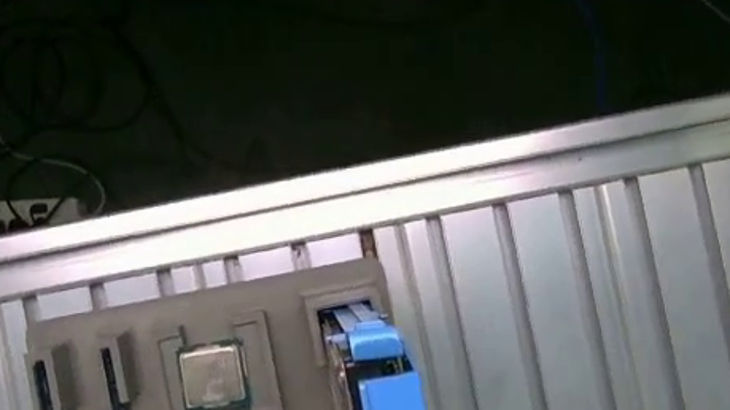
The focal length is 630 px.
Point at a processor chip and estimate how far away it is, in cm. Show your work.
Position in the image: (212, 369)
Edges: (208, 346), (218, 409)
Span in the image = sqrt((218 - 208)**2 + (409 - 346)**2) = 64 px
Actual span ~ 3.5 cm
Distance = focal length * actual span / span in the image = 630 * 3.5 / 64 = 34.5 cm
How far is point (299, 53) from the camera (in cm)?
120.0
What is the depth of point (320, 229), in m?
0.37
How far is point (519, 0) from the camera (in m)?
1.21
